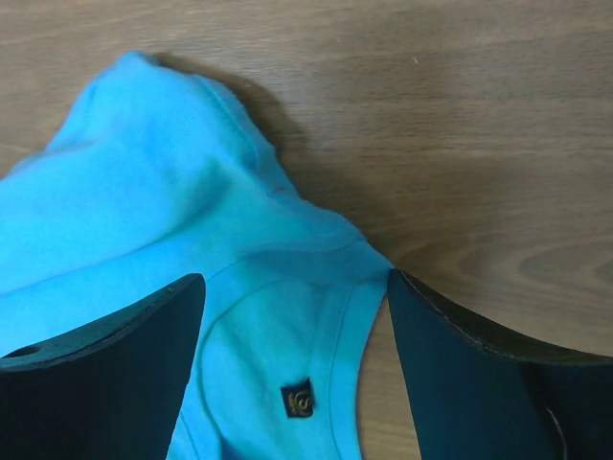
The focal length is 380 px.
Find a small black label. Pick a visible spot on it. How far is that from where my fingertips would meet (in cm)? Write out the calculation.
Where the fingertips would meet: at (295, 281), depth ≈ 14.9 cm
Small black label: at (299, 395), depth ≈ 18.5 cm
Ahead = object depth − fingertip depth = 18.5 − 14.9 = 3.6 cm
Right of the fingertips ≈ 0.1 cm
Down from the fingertips ≈ 6.0 cm
Total distance = √(ahead² + right² + down²) = √(3.6² + 0.1² + 6.0²) = 7.0 cm
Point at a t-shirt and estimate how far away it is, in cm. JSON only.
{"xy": [158, 186], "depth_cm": 14.2}
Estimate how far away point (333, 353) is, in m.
0.17
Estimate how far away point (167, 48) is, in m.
0.15
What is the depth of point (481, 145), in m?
0.13
